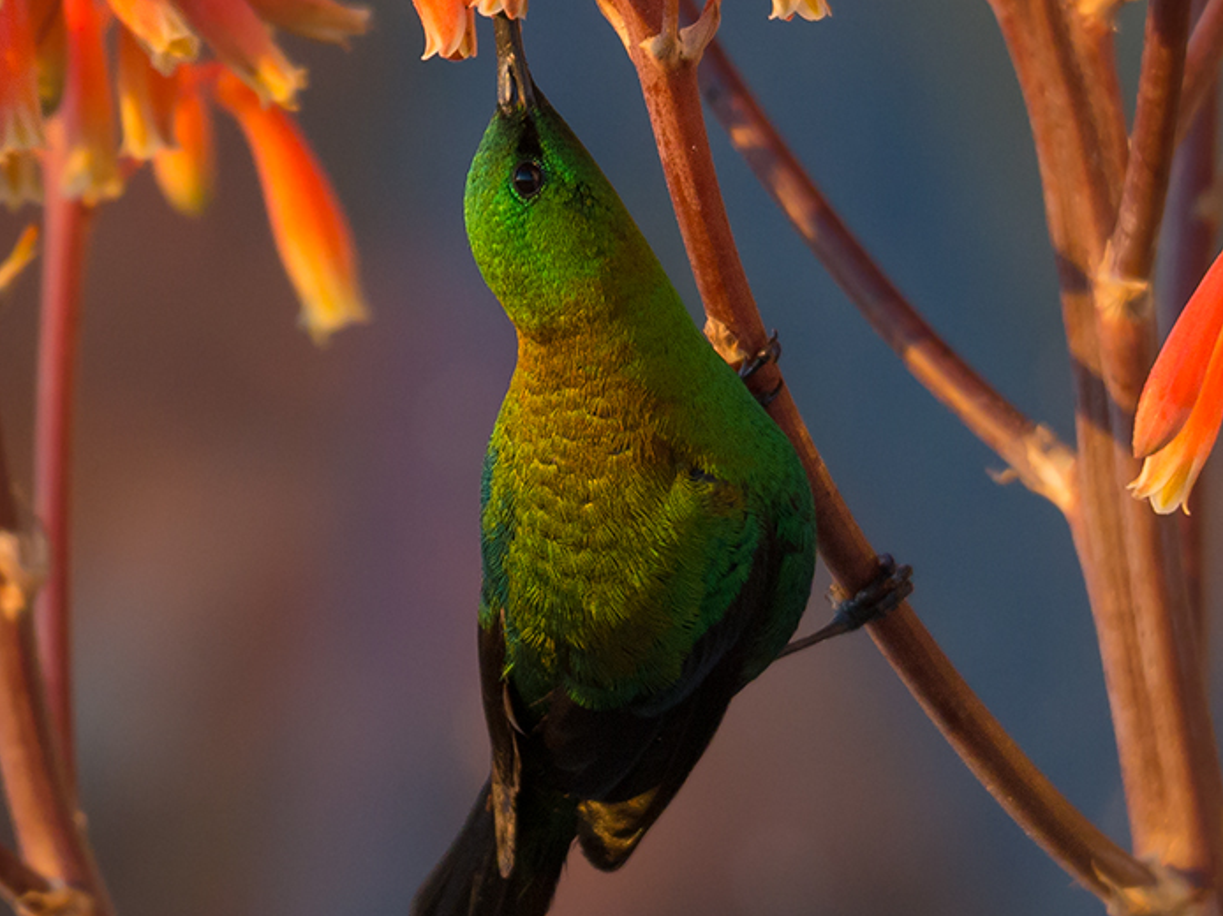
How far back from the lens is the thin stem at (832, 508) in metres? Leave out the unit.
Answer: 0.372
The pink-brown stem at (55, 450) — depth in metres? Leave out the unit.
Answer: 0.474
Please verify whether the lens is less than 0.2 metres from the spot at pixel (1139, 617). Reply YES or NO.
Answer: NO
